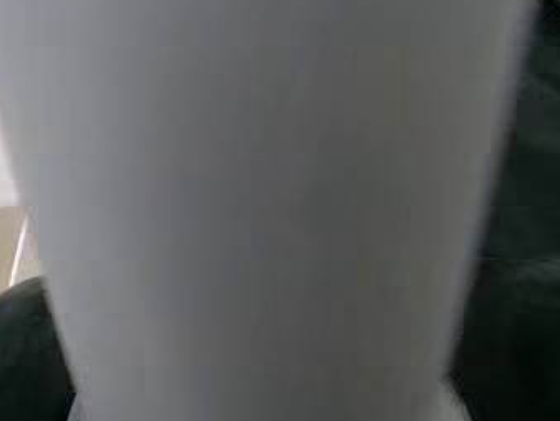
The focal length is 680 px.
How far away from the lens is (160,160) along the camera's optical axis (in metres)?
0.046

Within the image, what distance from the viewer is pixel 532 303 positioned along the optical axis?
3.11 inches

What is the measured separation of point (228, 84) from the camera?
0.142ft

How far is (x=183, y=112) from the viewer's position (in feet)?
0.145

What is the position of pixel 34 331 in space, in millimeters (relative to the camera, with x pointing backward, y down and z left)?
(-67, 12, 25)

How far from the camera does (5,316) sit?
0.224 feet

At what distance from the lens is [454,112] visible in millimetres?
49

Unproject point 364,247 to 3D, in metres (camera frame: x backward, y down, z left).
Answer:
(-0.050, 0.003, -0.006)

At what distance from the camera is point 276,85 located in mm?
43

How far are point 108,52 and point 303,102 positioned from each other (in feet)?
0.043

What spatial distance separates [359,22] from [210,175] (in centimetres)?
1.4

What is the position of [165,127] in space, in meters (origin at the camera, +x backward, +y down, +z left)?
(-0.045, -0.006, 0.008)

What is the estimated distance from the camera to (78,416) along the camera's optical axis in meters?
0.065

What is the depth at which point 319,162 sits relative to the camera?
1.81 inches

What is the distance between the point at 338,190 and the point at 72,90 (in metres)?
0.020
